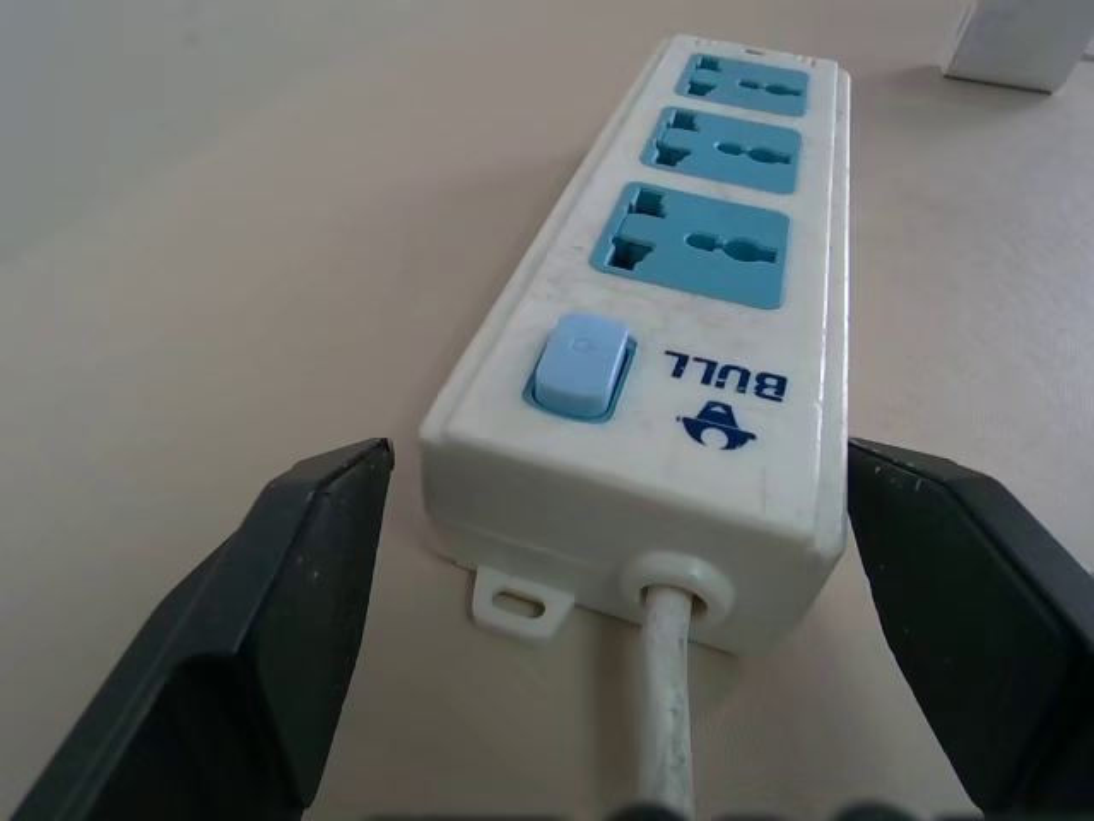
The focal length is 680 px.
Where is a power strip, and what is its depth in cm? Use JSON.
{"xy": [636, 428], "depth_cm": 8.9}
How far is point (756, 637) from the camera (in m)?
0.099
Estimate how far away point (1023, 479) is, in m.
0.131
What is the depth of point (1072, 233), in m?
0.193
